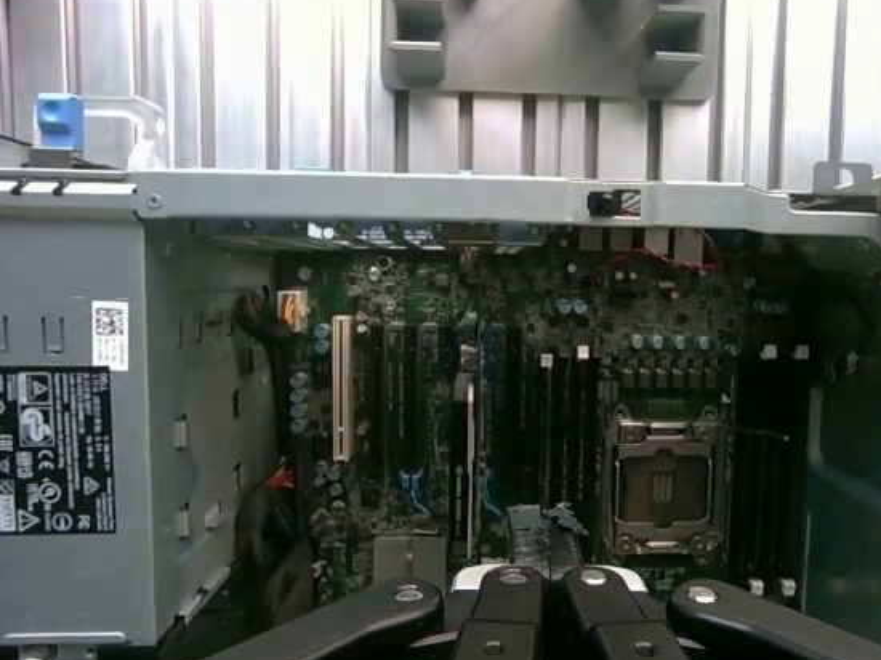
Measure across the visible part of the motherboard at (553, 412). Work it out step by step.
Real span ≈ 29.2 cm
Edges: (290, 420), (764, 407)
Apparent span = sqrt((764 - 290)^2 + (420 - 407)^2) = 474 px
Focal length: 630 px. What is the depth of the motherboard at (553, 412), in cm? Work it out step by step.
Distance from the camera = focal length * real span / apparent span = 630 * 29.2 / 474 = 38.8 cm
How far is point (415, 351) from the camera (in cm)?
38.3
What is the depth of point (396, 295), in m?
0.381
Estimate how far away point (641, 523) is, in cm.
39.3
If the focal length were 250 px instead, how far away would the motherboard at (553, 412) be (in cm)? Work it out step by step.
Distance from the camera = focal length * real span / apparent span = 250 * 29.2 / 474 = 15.4 cm
